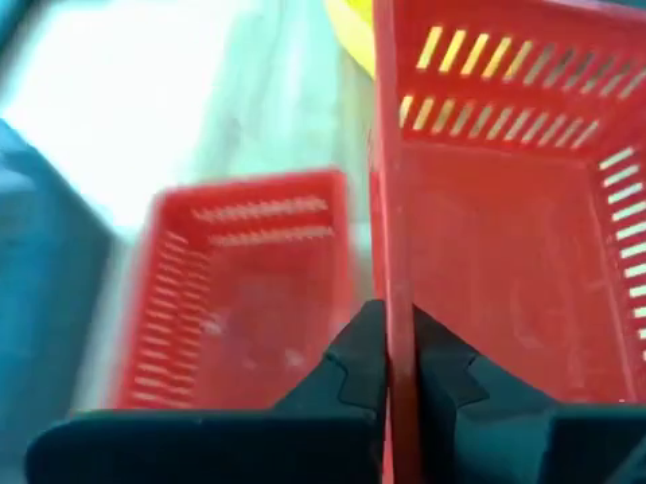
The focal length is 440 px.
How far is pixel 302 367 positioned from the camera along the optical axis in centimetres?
24.7

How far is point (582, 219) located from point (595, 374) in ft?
0.23

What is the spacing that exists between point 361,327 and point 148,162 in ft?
1.05

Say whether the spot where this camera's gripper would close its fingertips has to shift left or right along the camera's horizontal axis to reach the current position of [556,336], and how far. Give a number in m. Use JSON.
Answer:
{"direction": "right", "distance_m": 0.079}

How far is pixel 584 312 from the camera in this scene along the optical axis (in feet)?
0.59

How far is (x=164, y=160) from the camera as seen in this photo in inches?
14.04

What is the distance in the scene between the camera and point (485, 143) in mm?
198

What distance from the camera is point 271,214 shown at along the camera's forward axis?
0.872 feet

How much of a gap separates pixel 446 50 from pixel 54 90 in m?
0.41

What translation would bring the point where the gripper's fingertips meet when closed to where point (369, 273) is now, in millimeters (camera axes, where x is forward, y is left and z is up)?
(162, -12, 0)

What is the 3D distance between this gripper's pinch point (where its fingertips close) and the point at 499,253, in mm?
95

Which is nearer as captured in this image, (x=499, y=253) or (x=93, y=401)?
(x=499, y=253)

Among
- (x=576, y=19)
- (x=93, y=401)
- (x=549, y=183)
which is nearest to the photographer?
(x=576, y=19)

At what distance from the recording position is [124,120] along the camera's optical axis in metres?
0.39

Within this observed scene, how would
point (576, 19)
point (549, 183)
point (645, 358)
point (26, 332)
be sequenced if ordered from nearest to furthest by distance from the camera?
point (576, 19) < point (645, 358) < point (549, 183) < point (26, 332)

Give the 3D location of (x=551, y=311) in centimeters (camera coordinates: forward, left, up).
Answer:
(17.7, -9.6, -2.9)

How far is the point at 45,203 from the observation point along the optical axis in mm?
269

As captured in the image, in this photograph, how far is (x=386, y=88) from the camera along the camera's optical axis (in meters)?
0.11

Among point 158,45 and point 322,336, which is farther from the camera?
point 158,45

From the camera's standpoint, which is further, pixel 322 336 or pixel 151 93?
pixel 151 93

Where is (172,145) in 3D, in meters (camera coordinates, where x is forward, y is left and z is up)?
(0.363, 0.121, 0.078)

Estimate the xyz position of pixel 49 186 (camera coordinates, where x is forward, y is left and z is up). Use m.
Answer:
(0.278, 0.167, 0.034)

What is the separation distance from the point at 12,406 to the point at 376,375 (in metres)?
0.24

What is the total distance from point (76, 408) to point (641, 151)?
1.087 ft

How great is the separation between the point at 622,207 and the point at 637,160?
21mm

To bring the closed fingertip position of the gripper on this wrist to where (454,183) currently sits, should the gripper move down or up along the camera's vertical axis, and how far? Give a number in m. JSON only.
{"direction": "up", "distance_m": 0.046}

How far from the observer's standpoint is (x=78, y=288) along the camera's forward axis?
0.931ft
